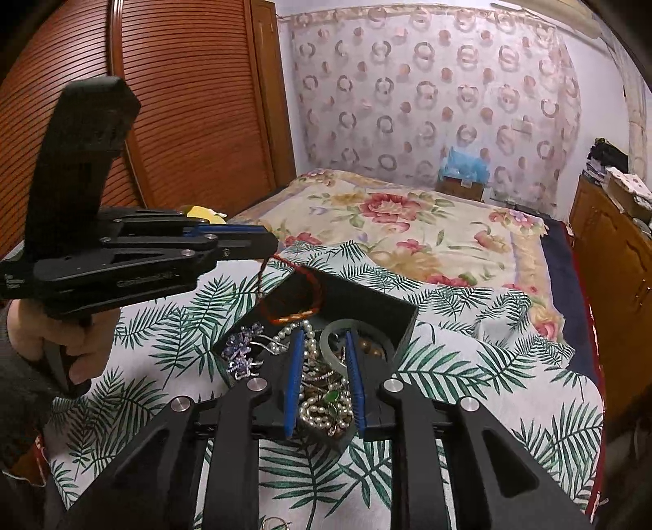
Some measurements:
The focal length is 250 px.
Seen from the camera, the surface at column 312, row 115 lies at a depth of 1885 millimetres.
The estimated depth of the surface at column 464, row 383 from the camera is 191 millimetres.
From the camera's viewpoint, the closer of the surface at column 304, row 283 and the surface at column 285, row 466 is the surface at column 285, row 466.
